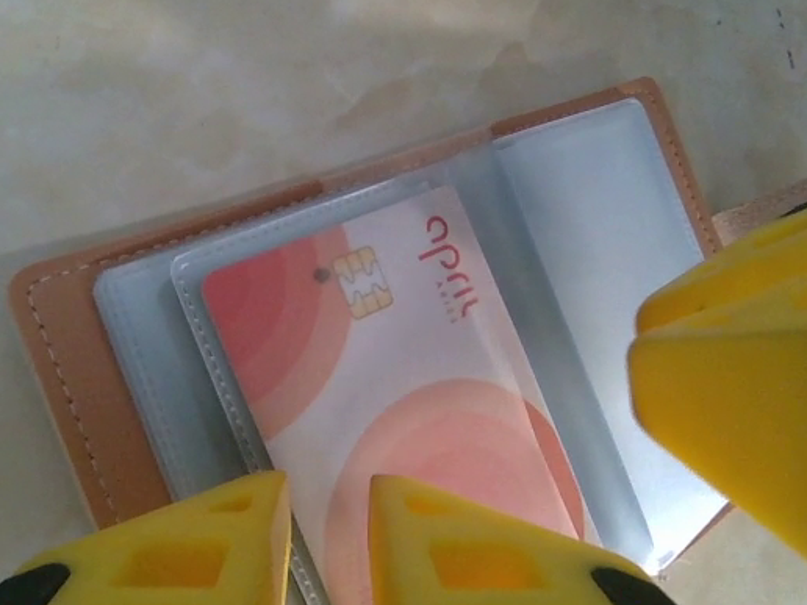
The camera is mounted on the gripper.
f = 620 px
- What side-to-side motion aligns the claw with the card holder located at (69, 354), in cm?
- Left 4.1 cm.
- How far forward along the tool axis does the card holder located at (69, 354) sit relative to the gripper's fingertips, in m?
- 0.012 m.
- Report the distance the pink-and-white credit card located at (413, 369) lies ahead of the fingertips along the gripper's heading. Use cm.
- 2.3 cm.
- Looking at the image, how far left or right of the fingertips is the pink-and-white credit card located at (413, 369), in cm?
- Right 1.5 cm.
